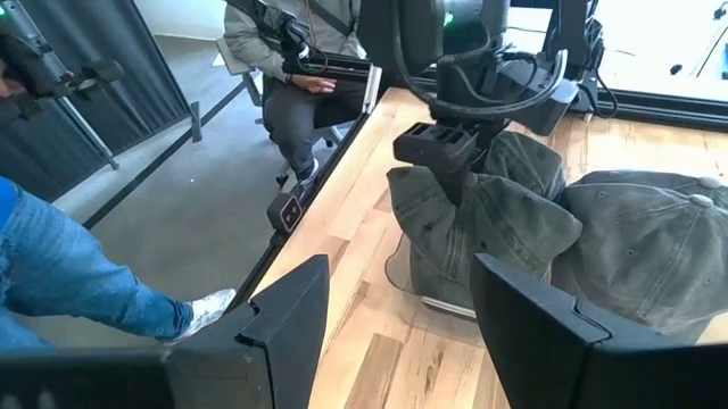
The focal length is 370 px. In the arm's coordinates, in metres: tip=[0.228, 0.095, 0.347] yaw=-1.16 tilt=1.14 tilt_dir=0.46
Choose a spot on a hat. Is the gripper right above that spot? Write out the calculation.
Hat: at (506, 223)
Going straight down, the gripper lands: below the picture
Gap right in the picture ~ 0.094 m
Gap up in the picture ~ 0.159 m
Picture right, in the arm's axes = (cos(yaw), sin(yaw)) = (cos(-1.16), sin(-1.16)) = (0.399, -0.917)
Picture up, in the arm's axes = (-sin(yaw), cos(yaw)) = (0.917, 0.399)
Move = gap right * picture right + gap up * picture up = 0.094 * (0.399, -0.917) + 0.159 * (0.917, 0.399) = (0.183, -0.023) m
Goal = tip + move = (0.228, 0.095) + (0.183, -0.023) = (0.411, 0.072) m
Distance to move = sqrt(0.183**2 + (-0.023)**2) = 0.184 m
Lined up (within 0.02 m)? 0.184 >= 0.02, so no
